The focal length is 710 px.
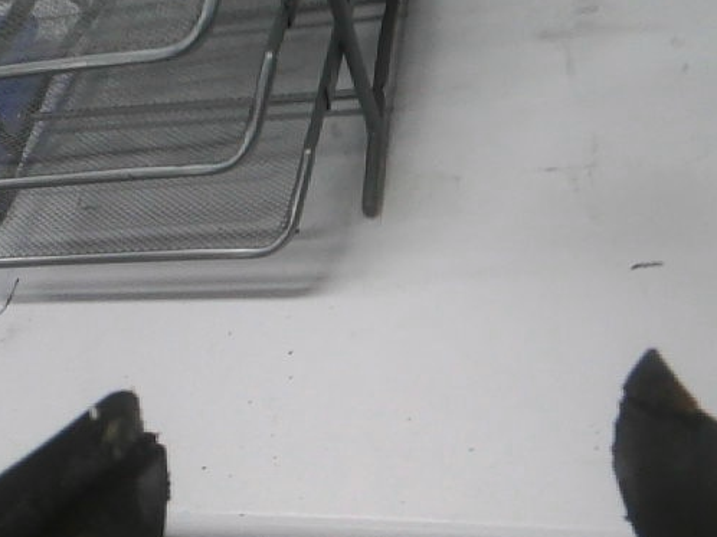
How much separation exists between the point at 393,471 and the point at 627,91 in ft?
0.87

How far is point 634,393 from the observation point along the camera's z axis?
0.349 ft

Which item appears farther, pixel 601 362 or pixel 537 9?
pixel 537 9

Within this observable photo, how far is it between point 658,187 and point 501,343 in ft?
0.41

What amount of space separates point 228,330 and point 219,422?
0.180 feet

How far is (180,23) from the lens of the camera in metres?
0.31

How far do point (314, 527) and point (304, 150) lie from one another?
0.606 ft

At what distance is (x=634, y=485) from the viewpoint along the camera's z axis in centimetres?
10.8

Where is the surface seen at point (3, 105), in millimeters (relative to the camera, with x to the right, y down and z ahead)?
(-258, -119, 520)

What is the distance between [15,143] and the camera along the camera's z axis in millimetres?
523

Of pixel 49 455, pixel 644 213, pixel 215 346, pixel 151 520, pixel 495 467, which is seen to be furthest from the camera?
pixel 215 346

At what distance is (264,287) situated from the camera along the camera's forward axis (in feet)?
1.37

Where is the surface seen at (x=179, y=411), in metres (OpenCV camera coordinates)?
(-0.096, 0.077, 0.388)

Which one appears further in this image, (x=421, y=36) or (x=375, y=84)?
(x=421, y=36)

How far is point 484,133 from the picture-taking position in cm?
43.9

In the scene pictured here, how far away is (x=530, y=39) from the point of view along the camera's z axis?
1.549 ft

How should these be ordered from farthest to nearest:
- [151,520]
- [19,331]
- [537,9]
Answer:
[537,9] > [19,331] > [151,520]

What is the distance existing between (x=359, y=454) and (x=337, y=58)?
0.715ft

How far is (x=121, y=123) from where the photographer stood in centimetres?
52.5

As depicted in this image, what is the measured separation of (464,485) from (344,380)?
0.268 ft

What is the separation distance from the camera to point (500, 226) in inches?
15.65

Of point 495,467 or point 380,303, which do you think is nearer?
point 495,467

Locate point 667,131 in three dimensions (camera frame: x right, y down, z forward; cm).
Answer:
(17.6, -7.8, 40.2)
